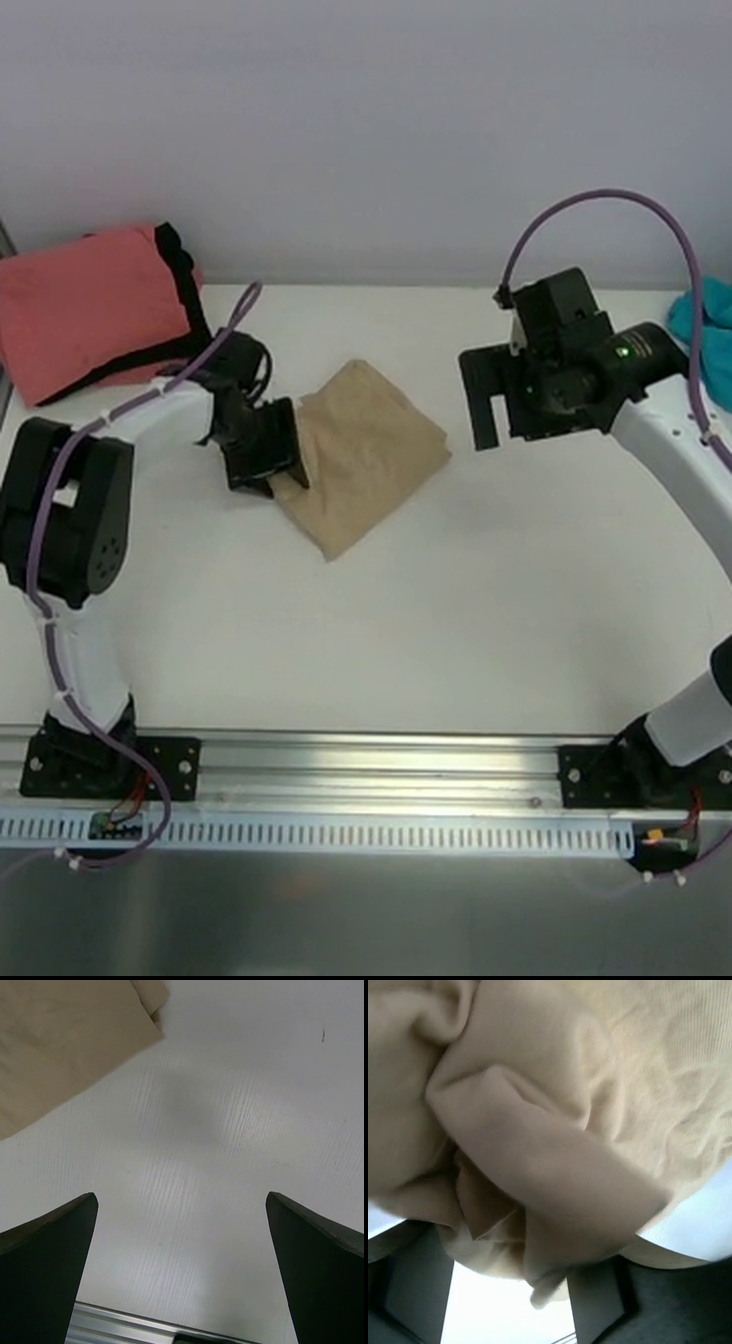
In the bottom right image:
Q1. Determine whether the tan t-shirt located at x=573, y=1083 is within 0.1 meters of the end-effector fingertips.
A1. yes

